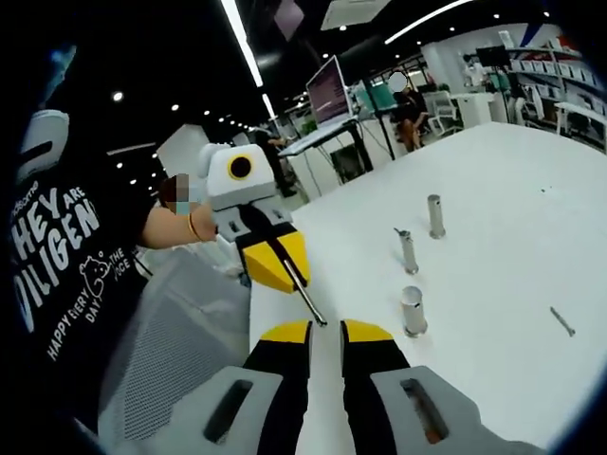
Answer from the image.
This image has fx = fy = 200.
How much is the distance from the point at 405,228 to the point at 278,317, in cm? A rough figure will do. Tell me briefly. The straight-line distance between the point at 405,228 and the point at 278,317 is 25 centimeters.
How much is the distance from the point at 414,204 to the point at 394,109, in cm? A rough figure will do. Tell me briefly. The straight-line distance between the point at 414,204 and the point at 394,109 is 162 centimeters.
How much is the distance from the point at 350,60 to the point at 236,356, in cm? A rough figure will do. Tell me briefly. The straight-line distance between the point at 350,60 and the point at 236,356 is 207 centimeters.
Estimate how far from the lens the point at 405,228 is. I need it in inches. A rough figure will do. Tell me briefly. From the viewpoint of this photo, the point at 405,228 is 13 inches away.
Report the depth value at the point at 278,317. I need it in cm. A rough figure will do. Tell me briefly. The point at 278,317 lies at roughly 28 centimeters from the camera.
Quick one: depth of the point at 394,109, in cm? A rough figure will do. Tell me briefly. From where the picture was taken, the point at 394,109 is about 148 centimeters away.
